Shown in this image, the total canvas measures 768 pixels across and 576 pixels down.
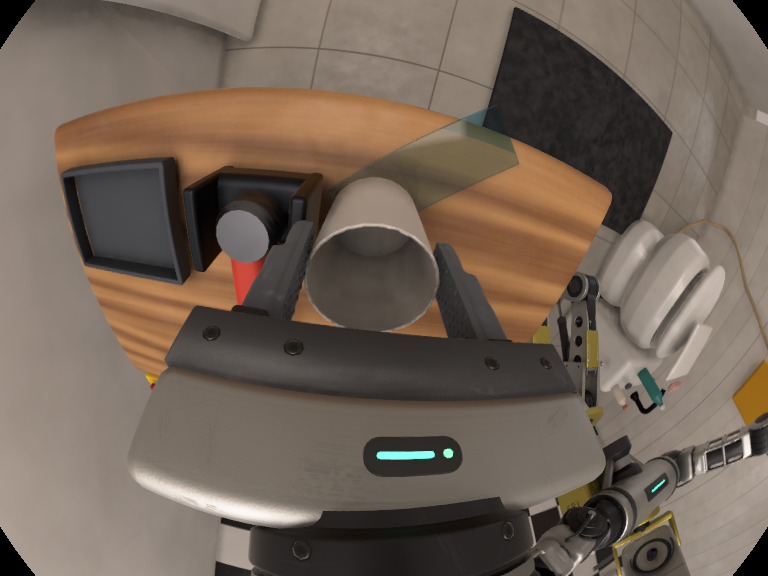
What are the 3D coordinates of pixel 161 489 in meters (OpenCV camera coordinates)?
(-0.038, 0.035, 0.026)

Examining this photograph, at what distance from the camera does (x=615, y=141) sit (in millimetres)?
767

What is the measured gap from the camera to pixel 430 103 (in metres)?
0.763

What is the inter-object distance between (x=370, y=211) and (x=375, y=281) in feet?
0.241

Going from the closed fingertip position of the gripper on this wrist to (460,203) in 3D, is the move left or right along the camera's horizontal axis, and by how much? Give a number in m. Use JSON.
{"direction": "right", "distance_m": 0.065}

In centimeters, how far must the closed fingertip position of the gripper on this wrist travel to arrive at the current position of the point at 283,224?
6.3

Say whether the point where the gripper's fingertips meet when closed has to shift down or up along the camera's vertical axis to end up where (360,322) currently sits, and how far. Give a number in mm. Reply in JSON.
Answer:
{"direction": "down", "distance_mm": 43}

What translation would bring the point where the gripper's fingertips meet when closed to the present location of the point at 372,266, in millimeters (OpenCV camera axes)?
(-3, 7, 56)

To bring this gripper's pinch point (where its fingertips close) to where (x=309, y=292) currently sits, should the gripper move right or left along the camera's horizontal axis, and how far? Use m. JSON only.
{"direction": "left", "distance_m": 0.033}

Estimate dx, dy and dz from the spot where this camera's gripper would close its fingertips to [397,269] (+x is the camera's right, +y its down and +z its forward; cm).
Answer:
(1.5, 1.0, 4.4)

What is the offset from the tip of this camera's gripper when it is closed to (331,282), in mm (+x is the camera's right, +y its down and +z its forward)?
(-27, 20, 18)

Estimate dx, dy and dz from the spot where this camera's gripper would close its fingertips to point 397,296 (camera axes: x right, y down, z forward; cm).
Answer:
(1.4, 2.8, 2.2)

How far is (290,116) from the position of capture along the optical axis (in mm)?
153

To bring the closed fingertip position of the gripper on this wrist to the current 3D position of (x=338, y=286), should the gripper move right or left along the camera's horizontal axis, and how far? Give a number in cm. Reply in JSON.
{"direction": "left", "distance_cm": 2.3}

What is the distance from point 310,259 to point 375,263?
0.298ft

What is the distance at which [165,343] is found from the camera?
0.287m

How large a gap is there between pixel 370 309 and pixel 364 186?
78mm

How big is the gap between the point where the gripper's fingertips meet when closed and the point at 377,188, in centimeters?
3.8

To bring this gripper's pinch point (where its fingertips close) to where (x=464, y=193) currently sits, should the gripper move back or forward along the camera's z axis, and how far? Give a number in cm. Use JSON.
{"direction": "forward", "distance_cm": 4.3}

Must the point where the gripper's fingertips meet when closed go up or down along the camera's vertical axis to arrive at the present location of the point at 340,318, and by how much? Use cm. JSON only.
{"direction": "down", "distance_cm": 4.1}
